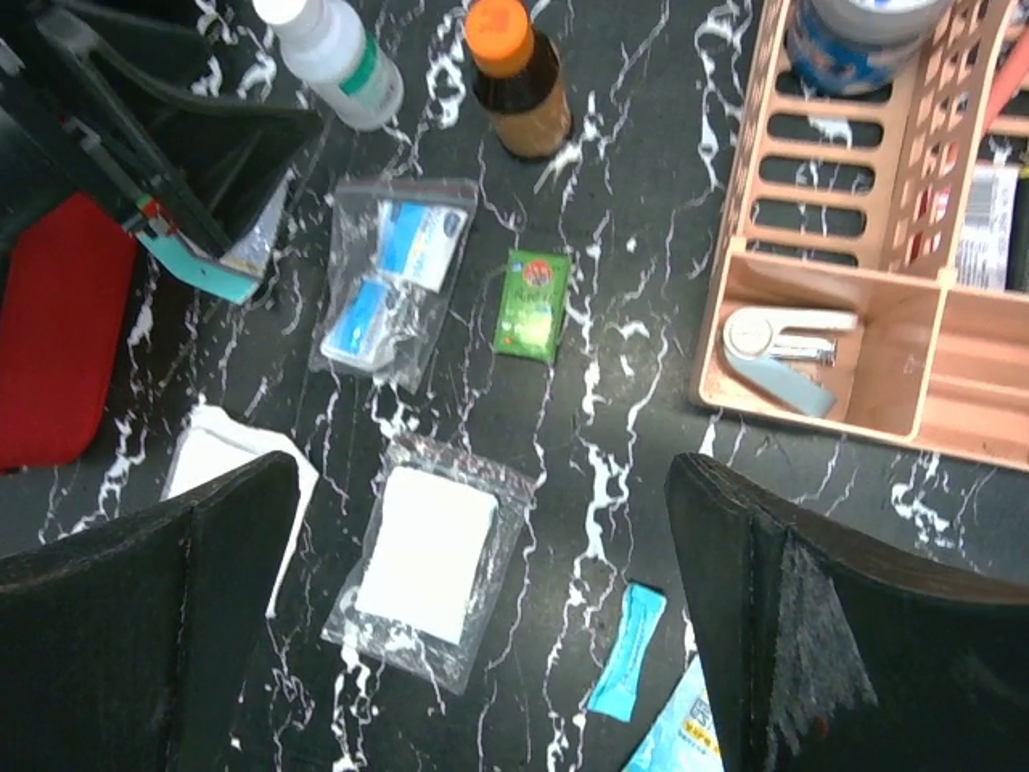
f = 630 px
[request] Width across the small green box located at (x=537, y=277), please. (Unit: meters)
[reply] 0.033
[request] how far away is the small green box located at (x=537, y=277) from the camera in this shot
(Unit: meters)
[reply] 0.345
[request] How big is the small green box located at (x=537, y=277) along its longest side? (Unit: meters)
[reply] 0.057
